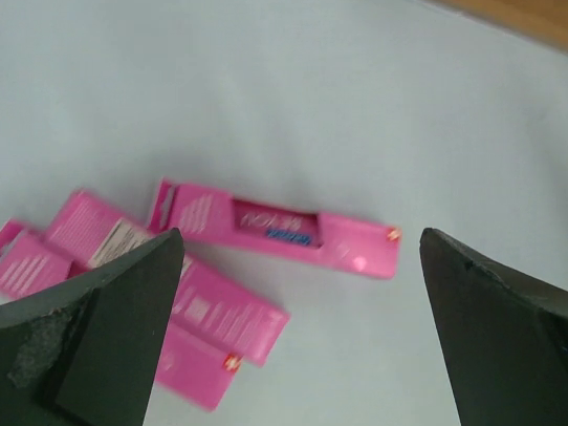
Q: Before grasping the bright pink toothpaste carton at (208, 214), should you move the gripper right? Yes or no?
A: No
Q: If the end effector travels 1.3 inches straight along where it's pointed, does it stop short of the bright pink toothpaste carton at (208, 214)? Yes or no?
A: Yes
